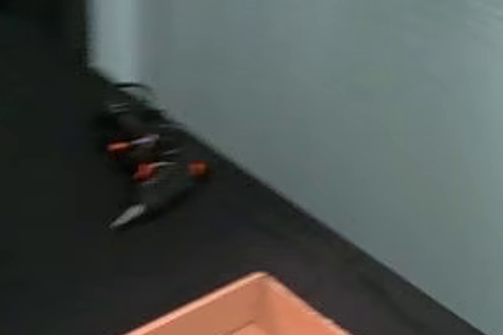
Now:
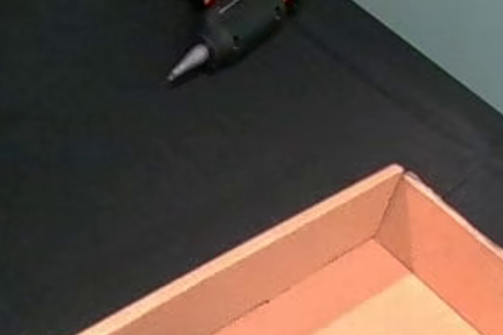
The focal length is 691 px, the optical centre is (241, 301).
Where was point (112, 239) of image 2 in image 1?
[77, 328]
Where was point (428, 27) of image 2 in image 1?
[327, 185]
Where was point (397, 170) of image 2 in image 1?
[261, 274]
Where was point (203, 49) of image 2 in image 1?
[139, 207]
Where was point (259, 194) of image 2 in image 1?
[177, 298]
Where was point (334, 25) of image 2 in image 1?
[233, 188]
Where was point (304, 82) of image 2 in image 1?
[210, 226]
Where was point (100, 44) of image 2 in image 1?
[68, 207]
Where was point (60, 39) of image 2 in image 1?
[41, 204]
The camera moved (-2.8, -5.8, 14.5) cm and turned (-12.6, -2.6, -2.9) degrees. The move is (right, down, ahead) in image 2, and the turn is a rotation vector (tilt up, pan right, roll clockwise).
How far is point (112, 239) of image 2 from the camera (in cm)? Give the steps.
Same point in image 1: (77, 328)
Lens distortion: small
With the camera's turn undone = (77, 328) rotated by (12.6, 2.6, 2.9) degrees = (110, 167)
Shift in y = 167 - 239 = -72 px
Pixels from centre = 167 - 301 = -134 px
Depth = (focal length * move down - pixels from centre * move ahead) / shift = (691 * (-5.8) - (-134) * 14.5) / (-72) = (-4007.8 - (-1943)) / (-72) = -2064.8 / (-72) = 28.7 cm
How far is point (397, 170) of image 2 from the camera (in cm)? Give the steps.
Same point in image 1: (261, 274)
Lens distortion: small
With the camera's turn undone = (261, 274) rotated by (12.6, 2.6, 2.9) degrees = (299, 120)
Shift in x = 299 - 397 = -98 px
Pixels from centre = 299 - 241 = 58 px
Depth = (focal length * move right - pixels from centre * move ahead) / shift = (691 * (-2.8) - 58 * 14.5) / (-98) = (-1934.8 - 841) / (-98) = -2775.8 / (-98) = 28.3 cm
